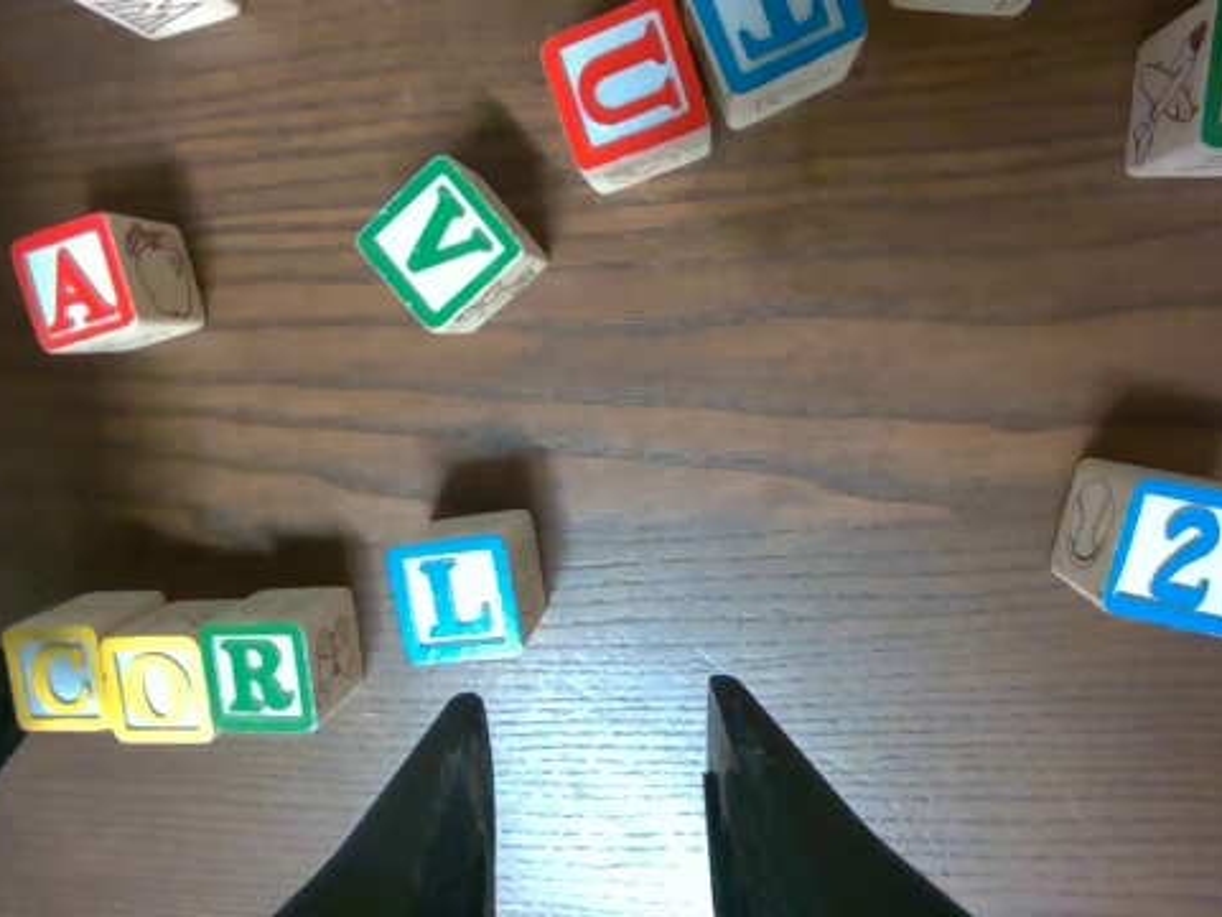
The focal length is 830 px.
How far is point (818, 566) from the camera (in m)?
0.213
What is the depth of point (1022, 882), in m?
0.215
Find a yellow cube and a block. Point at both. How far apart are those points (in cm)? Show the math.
Yellow cube: at (54, 663), depth ≈ 21.8 cm
Block: at (1169, 543), depth ≈ 17.0 cm
Difference across the image ≈ 26.5 cm
Depth difference = 21.8 − 17.0 = 4.8 cm
Total distance = √(difference across the image² + depth difference²) = √(26.5² + 4.8²) = 26.9 cm
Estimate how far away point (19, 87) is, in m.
0.233
